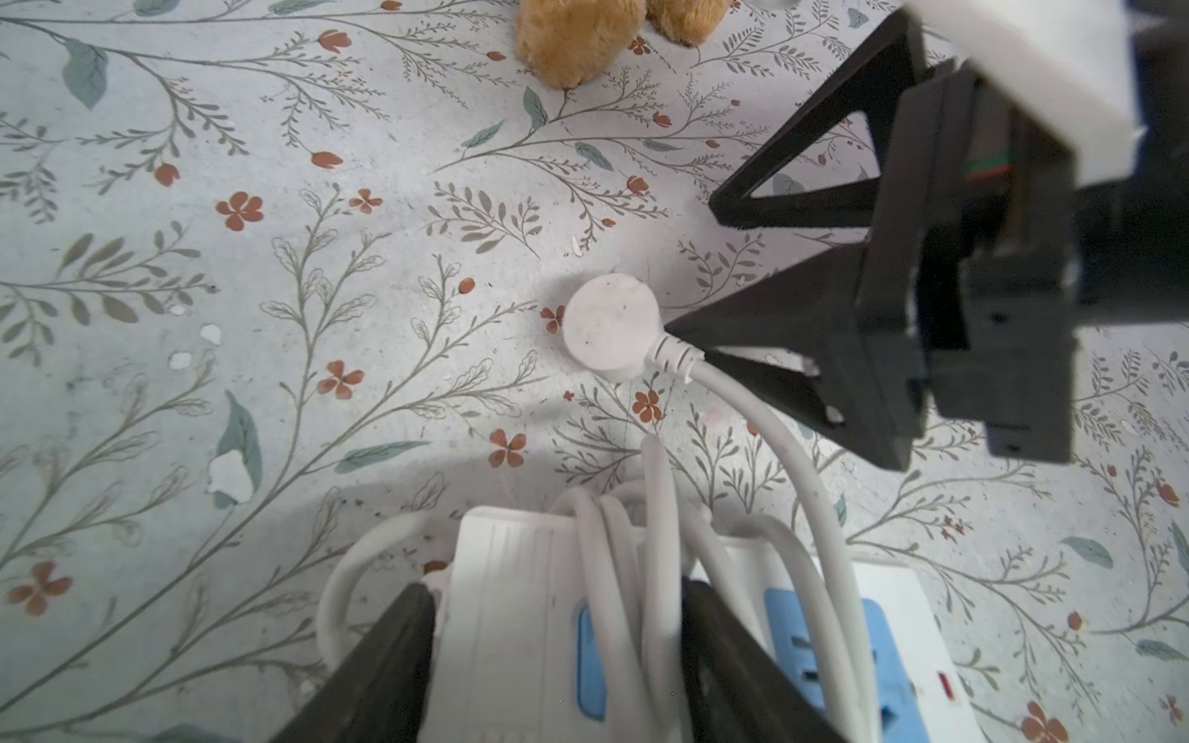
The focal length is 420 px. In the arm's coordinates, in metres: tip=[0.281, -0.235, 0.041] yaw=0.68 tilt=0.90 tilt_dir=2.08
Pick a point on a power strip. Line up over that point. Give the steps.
Power strip: pixel (508, 598)
Spot straight below the gripper: (566, 602)
Gap right in the image: about -0.014 m
Gap up in the image: about 0.001 m
Image right, in the arm's axes = (cos(yaw), sin(yaw)) = (cos(0.68), sin(0.68)) = (0.778, 0.629)
Image up, in the arm's axes = (-sin(yaw), cos(yaw)) = (-0.629, 0.778)
Move = gap right * image right + gap up * image up = -0.014 * (0.778, 0.629) + 0.001 * (-0.629, 0.778) = (-0.012, -0.008) m
Goal = tip + move = (0.281, -0.235) + (-0.012, -0.008) = (0.269, -0.243) m
Length of the move = sqrt((-0.012)^2 + (-0.008)^2) = 0.014 m
Lined up before moving (within 0.02 m)? 0.014 < 0.02, so yes
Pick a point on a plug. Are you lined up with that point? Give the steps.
Plug: pixel (607, 325)
Spot straight below the gripper: (566, 602)
Gap right in the image: about 0.021 m
Gap up in the image: about 0.081 m
Image right, in the arm's axes = (cos(yaw), sin(yaw)) = (cos(0.68), sin(0.68)) = (0.778, 0.629)
Image up, in the arm's axes = (-sin(yaw), cos(yaw)) = (-0.629, 0.778)
Move = gap right * image right + gap up * image up = 0.021 * (0.778, 0.629) + 0.081 * (-0.629, 0.778) = (-0.035, 0.076) m
Goal = tip + move = (0.281, -0.235) + (-0.035, 0.076) = (0.246, -0.159) m
Length of the move = sqrt((-0.035)^2 + 0.076^2) = 0.084 m
Lined up (within 0.02 m)? 0.084 >= 0.02, so no
